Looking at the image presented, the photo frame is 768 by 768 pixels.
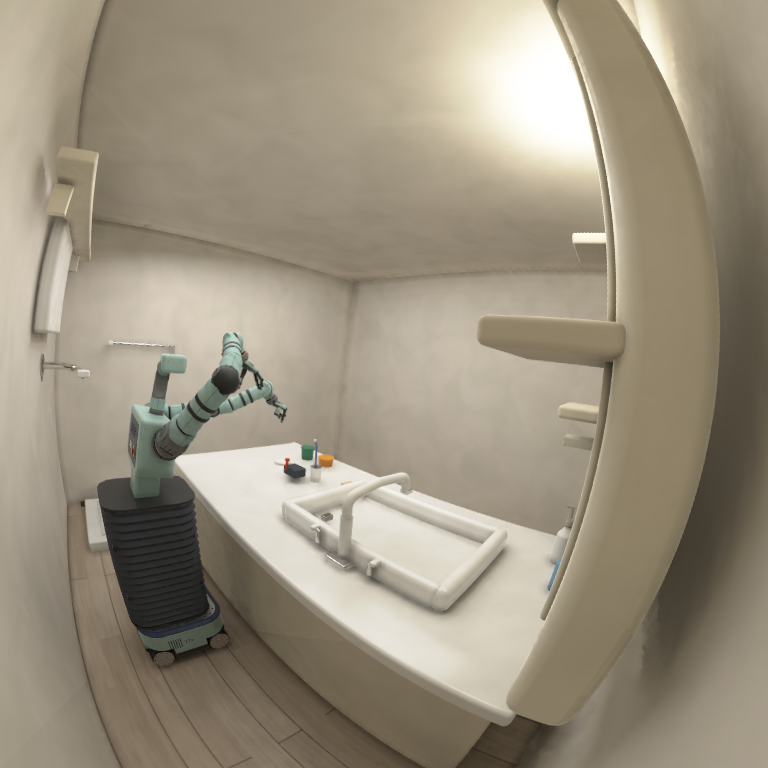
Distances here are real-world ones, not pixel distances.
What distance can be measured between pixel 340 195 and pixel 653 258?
77.41 inches

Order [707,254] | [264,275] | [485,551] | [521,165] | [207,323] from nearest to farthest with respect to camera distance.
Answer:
[707,254] → [485,551] → [521,165] → [207,323] → [264,275]

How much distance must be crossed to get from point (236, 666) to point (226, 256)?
10.854 ft

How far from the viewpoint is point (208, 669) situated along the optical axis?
97.1 centimetres

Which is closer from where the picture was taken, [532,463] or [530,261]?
[530,261]

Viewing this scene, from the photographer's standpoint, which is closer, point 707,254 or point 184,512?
point 707,254

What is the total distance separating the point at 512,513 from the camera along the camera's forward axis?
9.371ft

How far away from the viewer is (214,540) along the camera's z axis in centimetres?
154.1

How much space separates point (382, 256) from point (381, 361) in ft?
4.329

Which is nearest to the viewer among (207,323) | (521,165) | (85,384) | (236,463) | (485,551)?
(485,551)

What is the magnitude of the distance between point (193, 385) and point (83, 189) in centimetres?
229.4

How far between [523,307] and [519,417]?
3.374 ft

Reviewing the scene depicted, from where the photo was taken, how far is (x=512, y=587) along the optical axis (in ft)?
2.994

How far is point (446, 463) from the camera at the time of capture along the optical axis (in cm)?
334.7

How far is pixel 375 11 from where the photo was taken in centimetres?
49.4

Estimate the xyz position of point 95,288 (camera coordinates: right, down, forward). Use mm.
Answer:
(-2423, -802, 1925)

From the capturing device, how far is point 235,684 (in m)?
0.935

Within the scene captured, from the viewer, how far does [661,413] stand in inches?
9.51

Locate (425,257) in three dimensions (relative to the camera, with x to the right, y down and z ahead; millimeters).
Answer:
(390, -1189, 2920)

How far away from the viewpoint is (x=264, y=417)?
137.06 inches

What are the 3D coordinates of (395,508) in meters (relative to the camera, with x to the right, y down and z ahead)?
(0.056, 0.603, 1.514)

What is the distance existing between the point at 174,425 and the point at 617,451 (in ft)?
3.666

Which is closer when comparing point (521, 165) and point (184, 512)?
point (184, 512)
